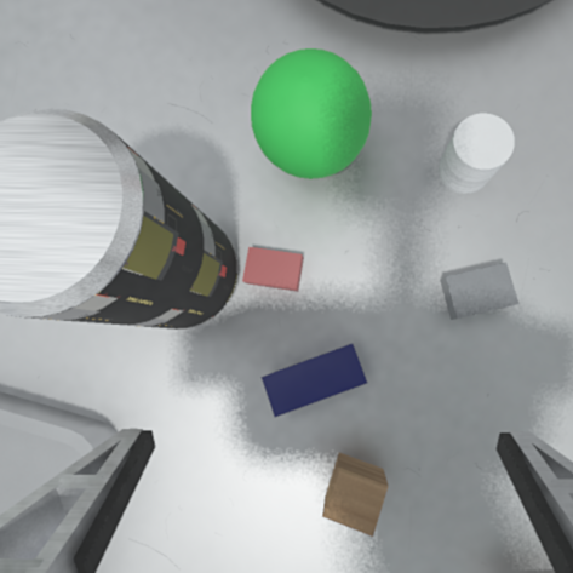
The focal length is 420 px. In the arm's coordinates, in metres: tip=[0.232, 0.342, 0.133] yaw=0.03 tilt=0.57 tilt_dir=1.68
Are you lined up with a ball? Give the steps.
Ball: pixel (310, 113)
Spot straight below the gripper: (336, 386)
Gap right in the picture ≈ -0.010 m
Gap up in the picture ≈ 0.124 m
Picture right, in the arm's axes = (cos(yaw), sin(yaw)) = (cos(0.03), sin(0.03)) = (1.000, 0.030)
Picture up, in the arm's axes = (-sin(yaw), cos(yaw)) = (-0.030, 1.000)
Move = gap right · picture right + gap up · picture up = -0.010 · (1.000, 0.030) + 0.124 · (-0.030, 1.000) = (-0.014, 0.124) m
Target = tip + move = (0.232, 0.342) + (-0.014, 0.124) = (0.218, 0.466) m
Length of the move = √((-0.014)² + 0.124²) = 0.125 m
Lined up (within 0.02 m)? 0.125 ≥ 0.02, so no
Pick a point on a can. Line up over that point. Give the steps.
Can: pixel (78, 229)
Spot straight below the gripper: (336, 386)
Gap right in the picture ≈ -0.072 m
Gap up in the picture ≈ 0.054 m
Picture right, in the arm's axes = (cos(yaw), sin(yaw)) = (cos(0.03), sin(0.03)) = (1.000, 0.030)
Picture up, in the arm's axes = (-sin(yaw), cos(yaw)) = (-0.030, 1.000)
Move = gap right · picture right + gap up · picture up = -0.072 · (1.000, 0.030) + 0.054 · (-0.030, 1.000) = (-0.074, 0.052) m
Target = tip + move = (0.232, 0.342) + (-0.074, 0.052) = (0.158, 0.394) m
Length of the move = √((-0.074)² + 0.052²) = 0.090 m
Lined up before moving (within 0.02 m)? 0.090 ≥ 0.02, so no
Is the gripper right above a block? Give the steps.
Block: pixel (314, 379)
Spot straight below the gripper: (336, 386)
Gap right in the picture ≈ -0.011 m
Gap up in the picture ≈ 0.002 m
Picture right, in the arm's axes = (cos(yaw), sin(yaw)) = (cos(0.03), sin(0.03)) = (1.000, 0.030)
Picture up, in the arm's axes = (-sin(yaw), cos(yaw)) = (-0.030, 1.000)
Move = gap right · picture right + gap up · picture up = -0.011 · (1.000, 0.030) + 0.002 · (-0.030, 1.000) = (-0.011, 0.002) m
Target = tip + move = (0.232, 0.342) + (-0.011, 0.002) = (0.221, 0.344) m
Length of the move = √((-0.011)² + 0.002²) = 0.011 m
Lined up (within 0.02 m)? 0.011 < 0.02, so yes
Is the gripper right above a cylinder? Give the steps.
Cylinder: pixel (475, 153)
Spot straight below the gripper: (336, 386)
Gap right in the picture ≈ 0.070 m
Gap up in the picture ≈ 0.115 m
Picture right, in the arm's axes = (cos(yaw), sin(yaw)) = (cos(0.03), sin(0.03)) = (1.000, 0.030)
Picture up, in the arm's axes = (-sin(yaw), cos(yaw)) = (-0.030, 1.000)
Move = gap right · picture right + gap up · picture up = 0.070 · (1.000, 0.030) + 0.115 · (-0.030, 1.000) = (0.067, 0.117) m
Target = tip + move = (0.232, 0.342) + (0.067, 0.117) = (0.299, 0.459) m
Length of the move = √(0.067² + 0.117²) = 0.135 m
Lined up (within 0.02 m)? 0.135 ≥ 0.02, so no
